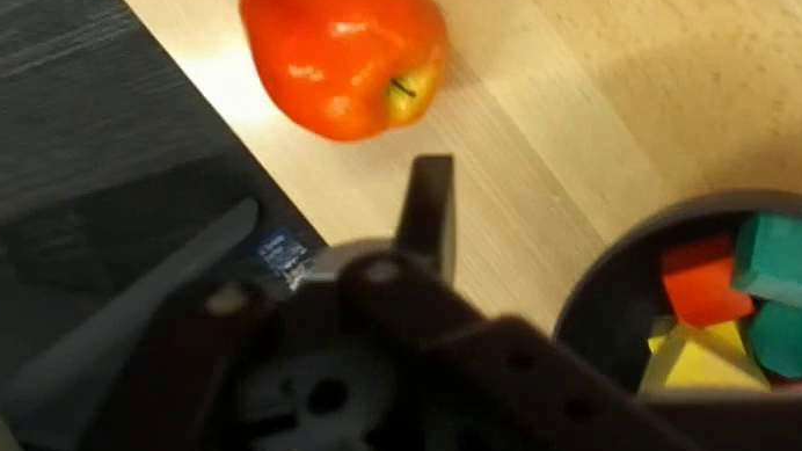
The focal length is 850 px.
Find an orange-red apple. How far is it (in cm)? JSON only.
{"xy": [347, 43], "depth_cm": 32.5}
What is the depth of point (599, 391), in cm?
8.7
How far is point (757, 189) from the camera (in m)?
0.377
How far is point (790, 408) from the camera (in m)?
0.093
